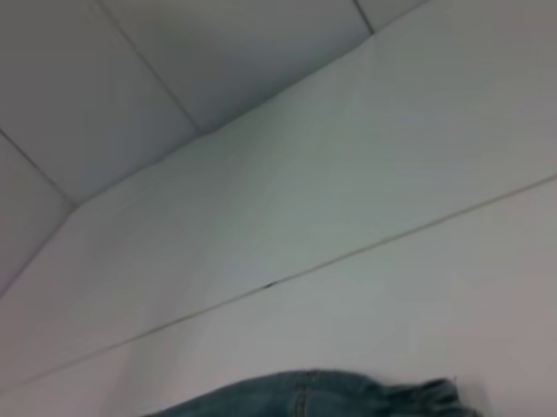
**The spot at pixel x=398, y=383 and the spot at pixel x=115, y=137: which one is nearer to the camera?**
spot at pixel x=398, y=383

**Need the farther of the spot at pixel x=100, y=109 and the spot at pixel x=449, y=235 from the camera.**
spot at pixel x=100, y=109

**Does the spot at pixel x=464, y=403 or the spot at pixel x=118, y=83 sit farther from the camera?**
spot at pixel x=118, y=83

